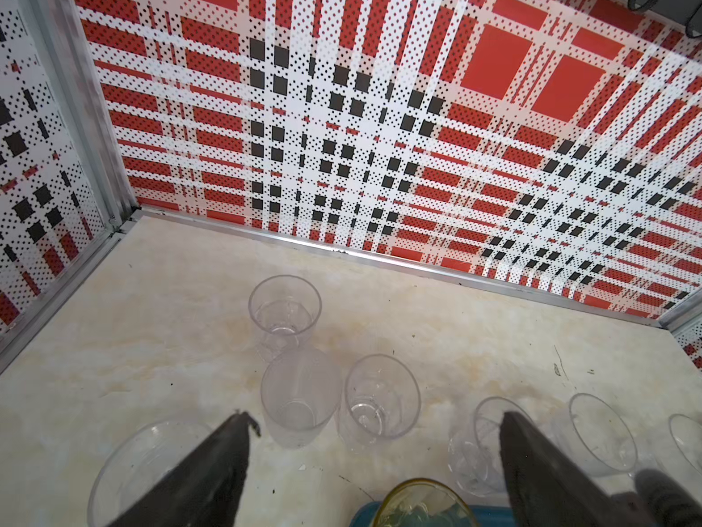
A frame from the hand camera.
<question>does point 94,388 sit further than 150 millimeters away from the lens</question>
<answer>yep</answer>
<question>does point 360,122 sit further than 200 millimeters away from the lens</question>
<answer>yep</answer>
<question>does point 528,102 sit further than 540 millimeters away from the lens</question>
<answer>nope</answer>
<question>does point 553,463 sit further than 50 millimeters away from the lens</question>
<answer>yep</answer>
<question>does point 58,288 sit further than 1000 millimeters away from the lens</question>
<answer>nope</answer>
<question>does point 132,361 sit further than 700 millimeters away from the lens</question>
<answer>nope</answer>
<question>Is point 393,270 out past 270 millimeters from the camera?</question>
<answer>yep</answer>
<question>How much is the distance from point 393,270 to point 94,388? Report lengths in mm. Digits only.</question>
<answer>453</answer>
